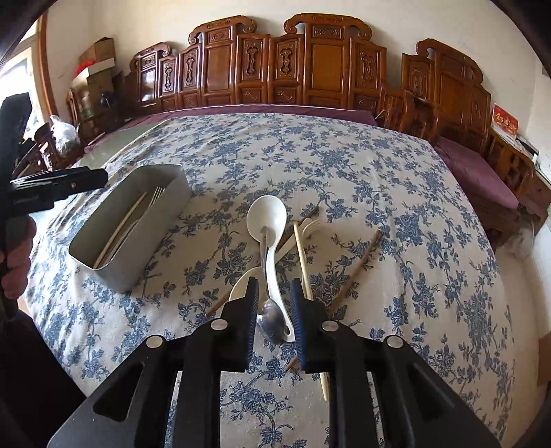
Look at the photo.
Please estimate how far pixel (223, 326) lies from pixel (319, 340). In cm, please.

roughly 3.7 cm

Taking depth into account, what's the distance between pixel (256, 414) and pixel (193, 238) in cm?

roughly 22.2 cm

Is pixel (319, 340) farther from the camera than pixel (133, 90), or is it the other way around?

pixel (133, 90)

Guess how far pixel (223, 326) is from the lens. In cm, please.

roughly 7.5 cm

Is pixel (193, 238) more in the foreground than pixel (346, 139)? Write 1 for yes and 0 for no.

1

Camera distance of pixel (383, 304) in cm?

roughly 19.7 cm

From this vantage point, how far off is pixel (256, 414) in cm?

roughly 13.1 cm

